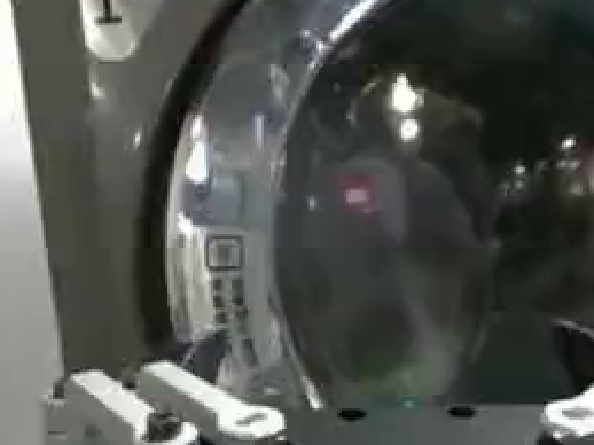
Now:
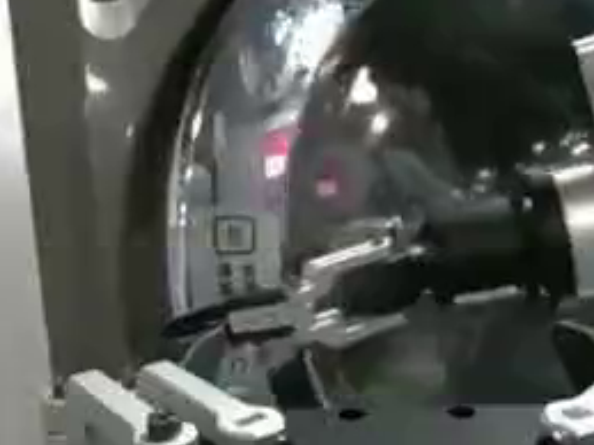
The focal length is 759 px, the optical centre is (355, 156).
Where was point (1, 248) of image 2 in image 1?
[10, 258]
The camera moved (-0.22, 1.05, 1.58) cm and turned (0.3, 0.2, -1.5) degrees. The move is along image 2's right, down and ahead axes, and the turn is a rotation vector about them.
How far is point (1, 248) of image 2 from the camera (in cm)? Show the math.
In image 1: (10, 258)
Lens distortion: small
With the camera's turn undone = (10, 258) rotated by (-0.3, -0.2, 1.5) degrees = (4, 253)
Shift in y = 253 - 248 = 5 px, too small to triangulate
Estimated depth ≈ 128.5 cm
